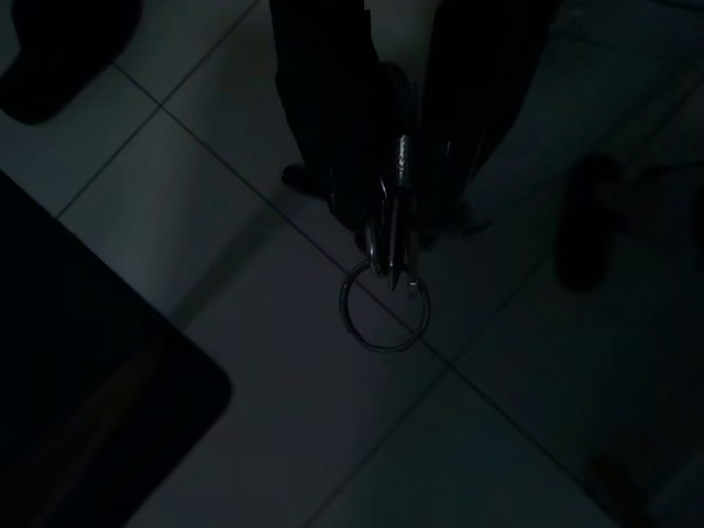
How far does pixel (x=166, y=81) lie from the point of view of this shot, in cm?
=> Approximately 67.4 centimeters.
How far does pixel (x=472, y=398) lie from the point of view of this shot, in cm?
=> Approximately 59.5 centimeters.
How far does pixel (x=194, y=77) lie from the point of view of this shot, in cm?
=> Approximately 67.0 centimeters.
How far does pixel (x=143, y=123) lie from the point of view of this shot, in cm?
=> Approximately 66.7 centimeters.
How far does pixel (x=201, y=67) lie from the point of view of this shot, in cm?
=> Approximately 67.1 centimeters.
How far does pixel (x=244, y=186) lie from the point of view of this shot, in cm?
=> Approximately 64.2 centimeters.
